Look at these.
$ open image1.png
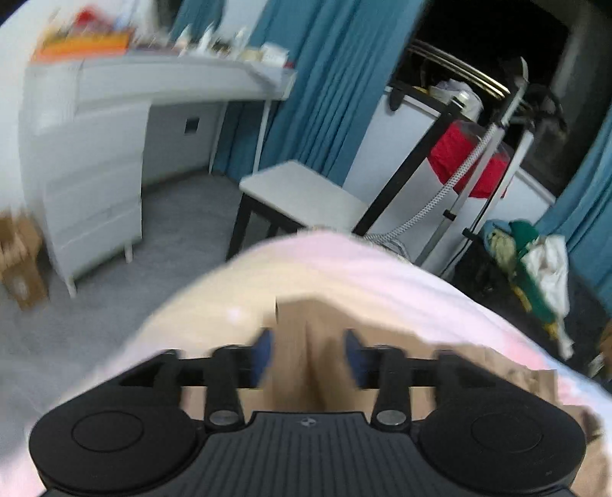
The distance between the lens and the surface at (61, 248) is 71 cm.
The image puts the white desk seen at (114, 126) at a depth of 68 cm.
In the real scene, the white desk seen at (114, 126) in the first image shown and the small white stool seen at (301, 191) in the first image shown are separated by 71 cm, point to point.
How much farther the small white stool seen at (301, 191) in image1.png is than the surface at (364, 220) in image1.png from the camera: 20 cm.
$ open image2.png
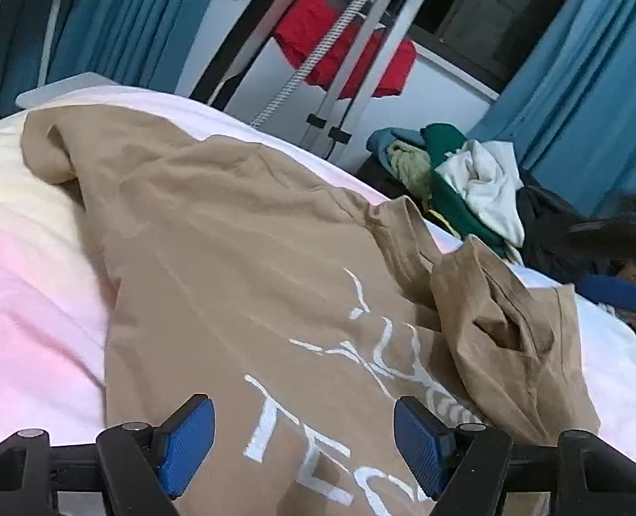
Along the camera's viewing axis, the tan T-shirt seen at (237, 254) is 34 cm out.
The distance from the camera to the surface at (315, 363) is 29 cm.
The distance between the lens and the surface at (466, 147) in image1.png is 100 cm.
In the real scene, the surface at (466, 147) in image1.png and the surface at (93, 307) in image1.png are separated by 160 cm, point to point.
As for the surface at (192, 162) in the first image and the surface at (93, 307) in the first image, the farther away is the surface at (192, 162) in the first image.
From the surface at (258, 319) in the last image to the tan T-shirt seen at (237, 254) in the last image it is 6 cm.
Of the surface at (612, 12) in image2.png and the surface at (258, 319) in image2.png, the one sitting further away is the surface at (612, 12) in image2.png.
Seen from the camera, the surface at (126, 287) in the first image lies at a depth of 100 cm.
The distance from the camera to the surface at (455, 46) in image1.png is 126 cm.
